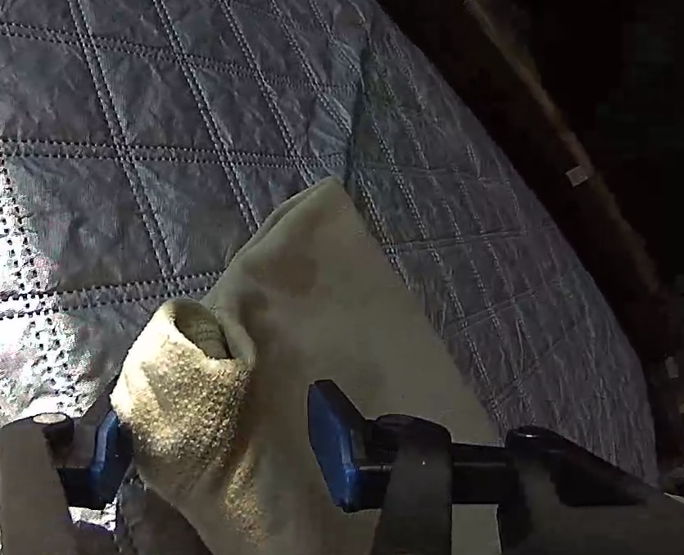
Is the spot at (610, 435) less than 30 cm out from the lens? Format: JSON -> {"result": false}
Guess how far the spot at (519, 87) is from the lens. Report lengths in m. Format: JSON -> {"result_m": 0.986}
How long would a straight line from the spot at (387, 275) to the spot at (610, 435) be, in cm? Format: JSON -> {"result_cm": 42.0}
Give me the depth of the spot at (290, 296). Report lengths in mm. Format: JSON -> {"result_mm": 205}
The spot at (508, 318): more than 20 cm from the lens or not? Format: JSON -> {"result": true}
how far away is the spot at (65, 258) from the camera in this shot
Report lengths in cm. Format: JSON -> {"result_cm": 16.2}
